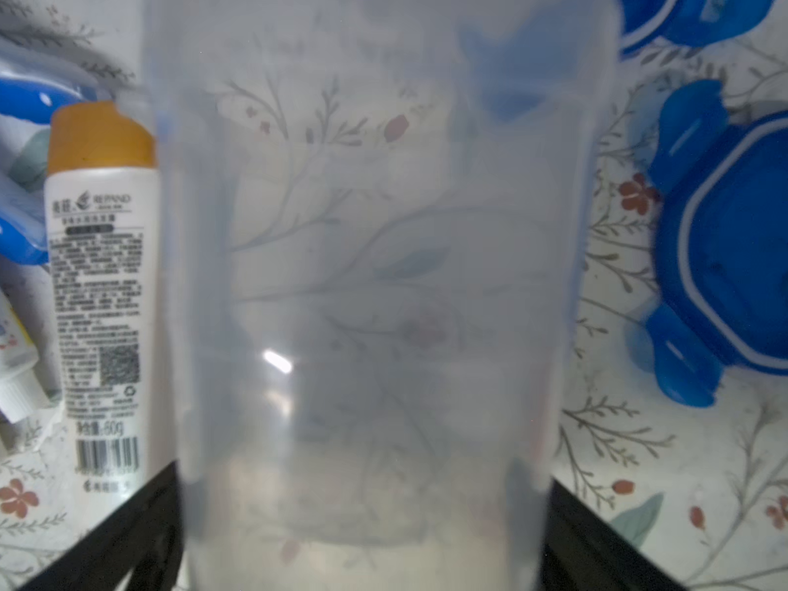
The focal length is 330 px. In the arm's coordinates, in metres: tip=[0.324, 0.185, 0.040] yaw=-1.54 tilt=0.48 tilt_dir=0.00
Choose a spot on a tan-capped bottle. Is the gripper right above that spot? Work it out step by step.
Tan-capped bottle: at (102, 256)
Going straight down, the gripper lands at: (358, 433)
Offset right in the picture ~ -0.088 m
Offset up in the picture ~ 0.061 m
Picture right, in the arm's axes = (cos(yaw), sin(yaw)) = (cos(-1.54), sin(-1.54)) = (0.031, -1.000)
Picture up, in the arm's axes = (-sin(yaw), cos(yaw)) = (1.000, 0.031)
Move = offset right * picture right + offset up * picture up = -0.088 * (0.031, -1.000) + 0.061 * (1.000, 0.031) = (0.058, 0.090) m
Goal = tip + move = (0.324, 0.185) + (0.058, 0.090) = (0.382, 0.275) m
Length of the move = sqrt(0.058**2 + 0.090**2) = 0.107 m
Lined up (within 0.02 m)? 0.107 >= 0.02, so no
